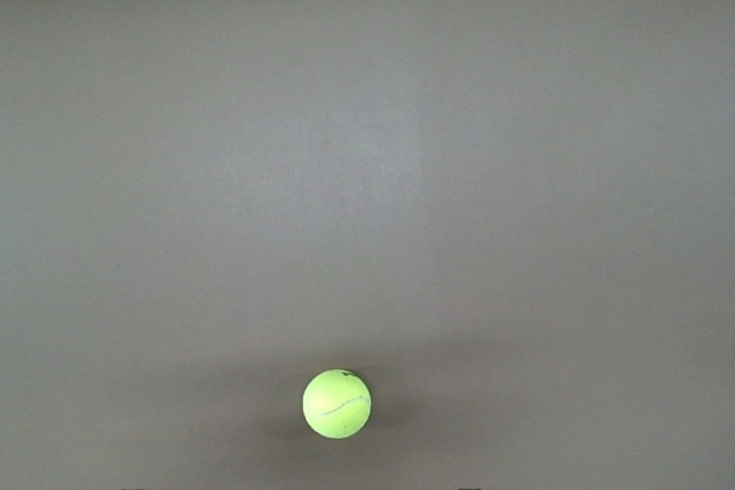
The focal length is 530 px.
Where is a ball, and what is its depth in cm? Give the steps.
Location: (336, 405)
Edges: (302, 404), (371, 404)
Size in the image = 371 − 302 = 69 px
Physical size ≈ 7.1 cm
Distance = focal length × physical size ÷ size in the image = 530 × 7.1 ÷ 69 = 54.5 cm
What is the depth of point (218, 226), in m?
0.543
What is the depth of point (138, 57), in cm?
52.1
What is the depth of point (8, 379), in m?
0.563
